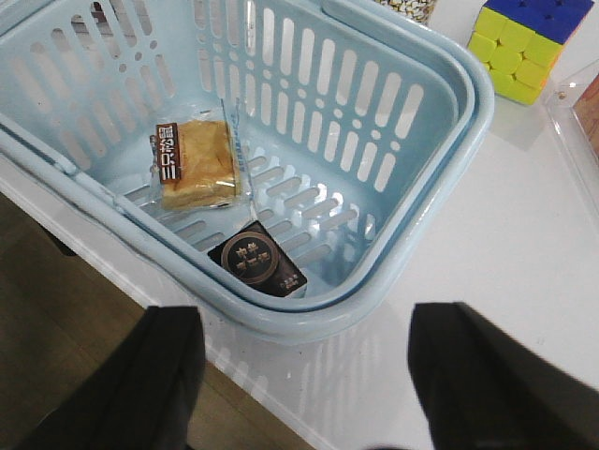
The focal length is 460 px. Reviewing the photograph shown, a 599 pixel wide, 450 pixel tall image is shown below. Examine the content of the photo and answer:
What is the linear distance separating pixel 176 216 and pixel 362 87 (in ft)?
0.683

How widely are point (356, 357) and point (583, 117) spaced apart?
1.187 ft

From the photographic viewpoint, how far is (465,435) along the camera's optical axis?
0.077m

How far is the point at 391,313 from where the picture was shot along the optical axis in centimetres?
40.8

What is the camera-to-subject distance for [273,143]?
0.478m

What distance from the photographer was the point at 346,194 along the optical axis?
0.455 meters

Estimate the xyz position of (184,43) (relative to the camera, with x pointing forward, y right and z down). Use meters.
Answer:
(0.441, -0.106, -0.162)

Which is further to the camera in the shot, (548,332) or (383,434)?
(548,332)

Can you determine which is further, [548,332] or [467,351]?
[548,332]

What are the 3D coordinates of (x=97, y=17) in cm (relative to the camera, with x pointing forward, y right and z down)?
(36.3, -15.5, -15.3)

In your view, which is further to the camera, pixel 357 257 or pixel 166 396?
pixel 357 257

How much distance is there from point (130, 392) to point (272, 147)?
409 mm

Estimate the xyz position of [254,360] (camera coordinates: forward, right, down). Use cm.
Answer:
(38.5, -3.5, 12.2)

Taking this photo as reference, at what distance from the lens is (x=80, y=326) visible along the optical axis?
47.59 inches

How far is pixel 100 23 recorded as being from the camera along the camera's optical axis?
36.9cm

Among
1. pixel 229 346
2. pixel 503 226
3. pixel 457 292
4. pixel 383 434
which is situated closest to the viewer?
pixel 383 434

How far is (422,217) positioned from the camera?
241mm

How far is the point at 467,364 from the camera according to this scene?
3.54 inches

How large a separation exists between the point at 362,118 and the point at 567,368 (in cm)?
27.1

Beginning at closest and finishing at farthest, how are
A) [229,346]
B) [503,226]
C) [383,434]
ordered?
[383,434] → [229,346] → [503,226]

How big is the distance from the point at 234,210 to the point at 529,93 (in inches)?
13.76

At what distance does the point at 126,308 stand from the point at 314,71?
104.3 centimetres

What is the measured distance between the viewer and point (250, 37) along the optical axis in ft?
1.288
